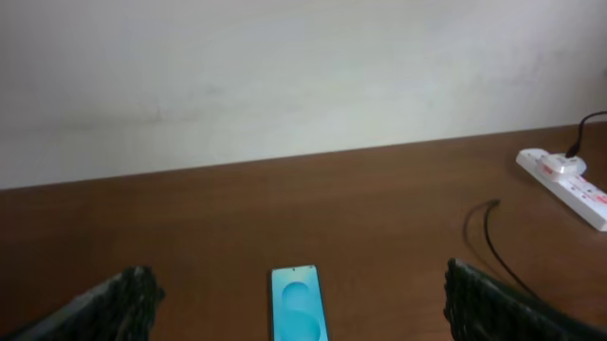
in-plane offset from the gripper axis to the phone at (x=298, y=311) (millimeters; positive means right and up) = (-7, -272)
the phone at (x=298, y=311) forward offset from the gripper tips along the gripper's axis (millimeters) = 211
